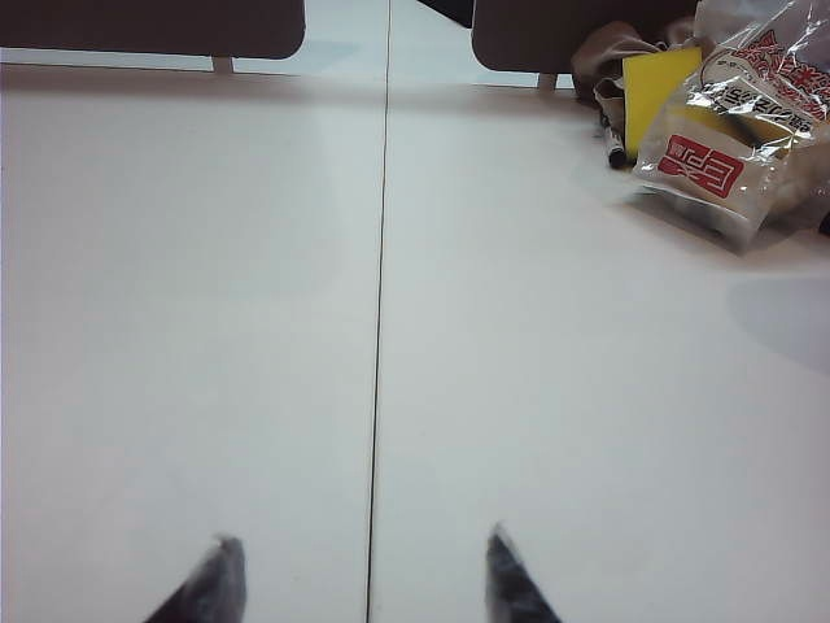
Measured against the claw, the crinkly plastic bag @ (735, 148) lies right.
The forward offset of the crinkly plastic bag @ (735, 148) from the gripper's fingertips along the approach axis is 15 inches.
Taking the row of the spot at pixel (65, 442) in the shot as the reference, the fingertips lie below it.
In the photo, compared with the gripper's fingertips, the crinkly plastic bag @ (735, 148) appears higher.
